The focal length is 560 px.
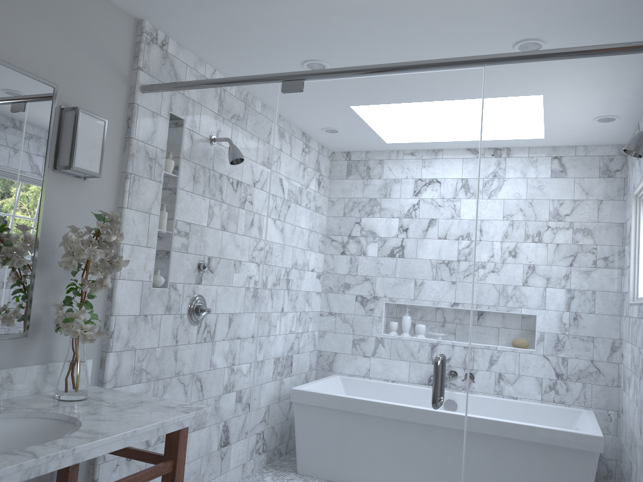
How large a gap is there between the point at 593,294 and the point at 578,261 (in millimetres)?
395

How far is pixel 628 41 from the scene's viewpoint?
8.02 feet

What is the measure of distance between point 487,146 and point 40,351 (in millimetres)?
5911

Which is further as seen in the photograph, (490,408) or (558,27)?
(490,408)

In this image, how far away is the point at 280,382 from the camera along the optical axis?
220 inches

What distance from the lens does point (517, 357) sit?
5656mm

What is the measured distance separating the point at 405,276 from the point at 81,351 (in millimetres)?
4597

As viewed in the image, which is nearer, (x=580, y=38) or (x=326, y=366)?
(x=580, y=38)

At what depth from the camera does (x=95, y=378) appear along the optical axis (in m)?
2.44

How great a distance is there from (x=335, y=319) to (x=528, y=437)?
240cm

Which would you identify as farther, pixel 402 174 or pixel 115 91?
pixel 402 174

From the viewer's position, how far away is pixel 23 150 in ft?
6.71

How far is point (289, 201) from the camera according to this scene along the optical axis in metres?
6.61

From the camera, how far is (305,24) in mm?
2524

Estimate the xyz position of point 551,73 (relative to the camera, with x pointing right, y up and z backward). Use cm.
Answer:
(249, 181, -602)

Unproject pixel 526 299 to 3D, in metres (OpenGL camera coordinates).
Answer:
(2.19, -0.62, -5.94)

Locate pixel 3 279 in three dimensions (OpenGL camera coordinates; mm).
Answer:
(-1137, -138, -1991)

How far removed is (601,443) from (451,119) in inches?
161

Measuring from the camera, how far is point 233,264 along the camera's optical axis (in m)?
5.75

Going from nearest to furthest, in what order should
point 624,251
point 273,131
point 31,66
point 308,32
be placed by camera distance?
point 31,66, point 308,32, point 624,251, point 273,131

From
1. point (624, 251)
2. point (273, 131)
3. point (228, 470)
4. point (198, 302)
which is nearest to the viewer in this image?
point (228, 470)

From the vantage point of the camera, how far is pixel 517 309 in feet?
19.3

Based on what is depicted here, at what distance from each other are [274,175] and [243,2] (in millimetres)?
4242
